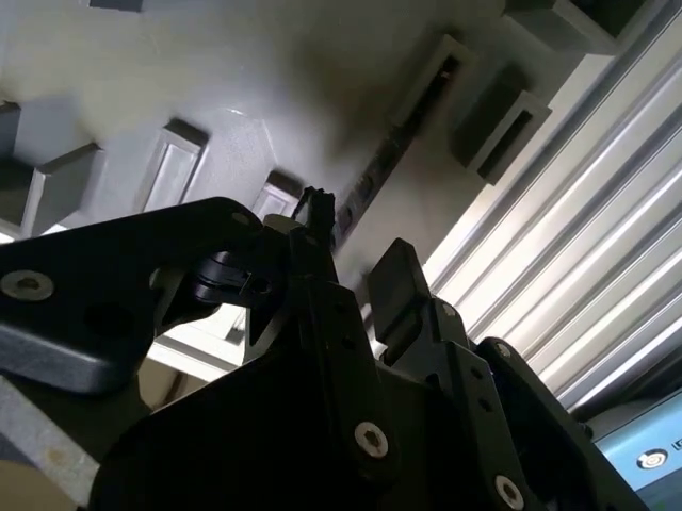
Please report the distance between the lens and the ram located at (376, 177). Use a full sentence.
In camera coordinates, the ram located at (376, 177) has a depth of 18.0 centimeters.

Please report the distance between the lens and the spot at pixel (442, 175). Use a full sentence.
In camera coordinates, the spot at pixel (442, 175) has a depth of 19.3 centimeters.

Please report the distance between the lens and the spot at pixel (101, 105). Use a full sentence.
In camera coordinates, the spot at pixel (101, 105) has a depth of 17.5 centimeters.

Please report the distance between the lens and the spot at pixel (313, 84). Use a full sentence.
In camera coordinates, the spot at pixel (313, 84) has a depth of 17.3 centimeters.

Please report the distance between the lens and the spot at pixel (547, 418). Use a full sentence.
In camera coordinates, the spot at pixel (547, 418) has a depth of 9.0 centimeters.

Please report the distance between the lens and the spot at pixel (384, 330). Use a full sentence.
In camera coordinates, the spot at pixel (384, 330) has a depth of 12.9 centimeters.

